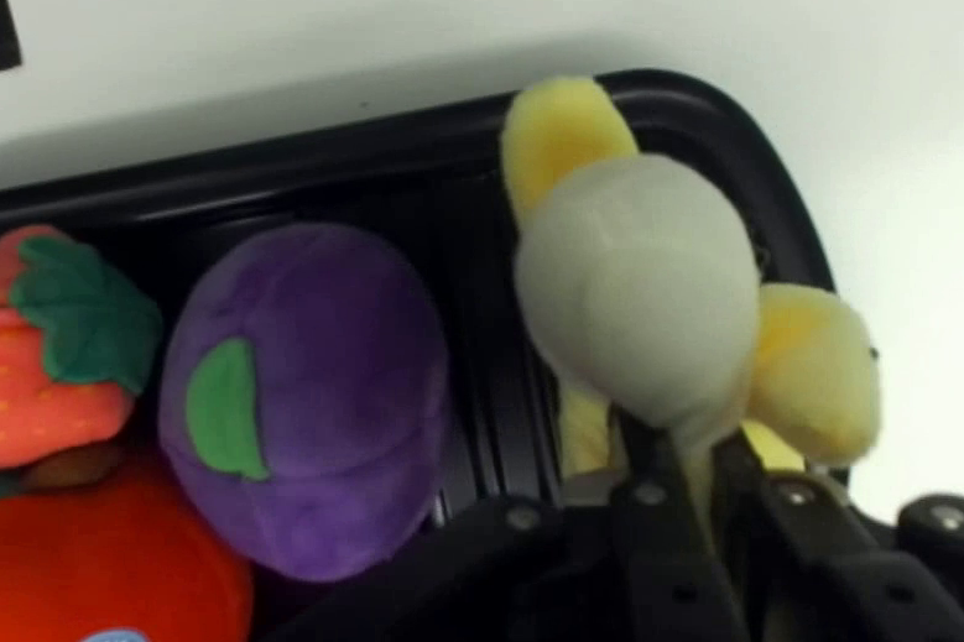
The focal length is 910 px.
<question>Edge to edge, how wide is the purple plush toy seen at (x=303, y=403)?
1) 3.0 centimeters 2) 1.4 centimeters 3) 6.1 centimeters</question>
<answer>3</answer>
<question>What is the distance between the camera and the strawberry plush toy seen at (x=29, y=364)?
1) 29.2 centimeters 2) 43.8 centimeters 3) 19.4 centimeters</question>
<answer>3</answer>
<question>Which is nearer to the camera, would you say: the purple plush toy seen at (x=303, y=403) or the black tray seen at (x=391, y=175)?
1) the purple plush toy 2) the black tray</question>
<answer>1</answer>
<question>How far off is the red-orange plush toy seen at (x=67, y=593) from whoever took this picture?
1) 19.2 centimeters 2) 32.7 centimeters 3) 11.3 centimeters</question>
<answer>1</answer>
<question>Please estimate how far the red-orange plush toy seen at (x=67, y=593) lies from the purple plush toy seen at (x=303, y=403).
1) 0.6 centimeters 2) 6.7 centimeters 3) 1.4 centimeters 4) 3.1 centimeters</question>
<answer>2</answer>
